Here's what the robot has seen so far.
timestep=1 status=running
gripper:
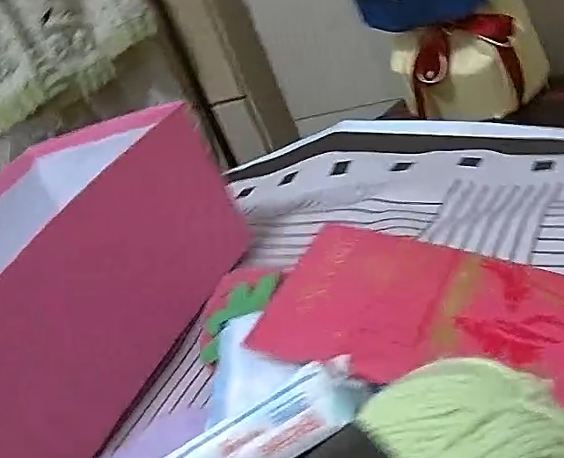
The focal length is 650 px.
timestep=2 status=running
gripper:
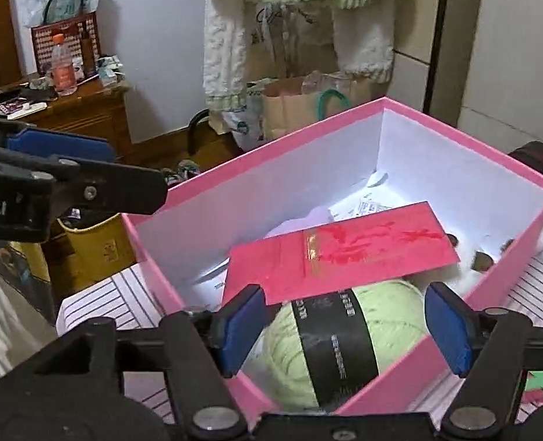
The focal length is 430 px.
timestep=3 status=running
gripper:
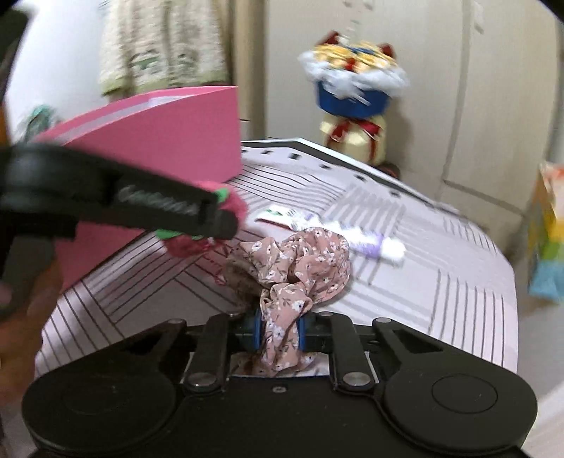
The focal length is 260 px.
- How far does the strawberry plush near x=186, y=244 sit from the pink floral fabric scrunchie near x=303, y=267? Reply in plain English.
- My estimate is 7.9 cm.
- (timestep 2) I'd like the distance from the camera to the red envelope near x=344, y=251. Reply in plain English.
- The camera is 33.2 cm from the red envelope near x=344, y=251.
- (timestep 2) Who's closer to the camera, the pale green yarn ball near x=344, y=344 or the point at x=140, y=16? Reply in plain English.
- The pale green yarn ball near x=344, y=344, it seems.
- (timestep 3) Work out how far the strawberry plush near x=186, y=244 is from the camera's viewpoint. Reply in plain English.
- Estimated at 16.5 cm.
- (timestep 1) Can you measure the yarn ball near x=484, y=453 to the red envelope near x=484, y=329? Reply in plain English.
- Estimated: 9.8 cm.
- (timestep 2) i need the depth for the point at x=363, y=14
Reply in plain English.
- 113.1 cm from the camera.
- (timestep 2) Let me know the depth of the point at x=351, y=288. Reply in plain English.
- 29.5 cm.
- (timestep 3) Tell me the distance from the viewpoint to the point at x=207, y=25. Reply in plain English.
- Around 79.6 cm.
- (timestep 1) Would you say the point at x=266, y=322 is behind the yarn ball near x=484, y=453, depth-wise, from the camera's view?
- yes
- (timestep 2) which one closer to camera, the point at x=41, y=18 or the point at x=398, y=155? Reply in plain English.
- The point at x=398, y=155 sits closer.
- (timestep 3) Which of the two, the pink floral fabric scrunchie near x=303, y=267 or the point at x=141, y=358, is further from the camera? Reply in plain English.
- It would be the pink floral fabric scrunchie near x=303, y=267.
